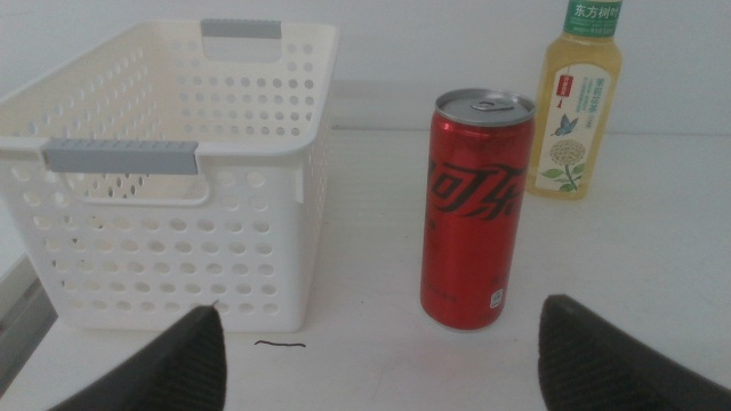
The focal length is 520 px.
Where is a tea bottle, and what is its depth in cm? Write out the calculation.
Pixel: (580, 109)
Opposite edges: (540, 91), (611, 103)
Apparent span = √((611 − 540)² + (103 − 91)²) = 72 px
Actual span ≈ 5.7 cm
Depth = focal length × actual span / apparent span = 520 × 5.7 / 72 = 41.2 cm
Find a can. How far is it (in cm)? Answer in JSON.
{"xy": [474, 211], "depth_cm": 28.6}
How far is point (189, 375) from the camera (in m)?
0.098
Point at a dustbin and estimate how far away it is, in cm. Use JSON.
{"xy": [150, 246], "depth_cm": 28.4}
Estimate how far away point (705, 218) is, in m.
0.461
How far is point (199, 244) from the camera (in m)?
0.285
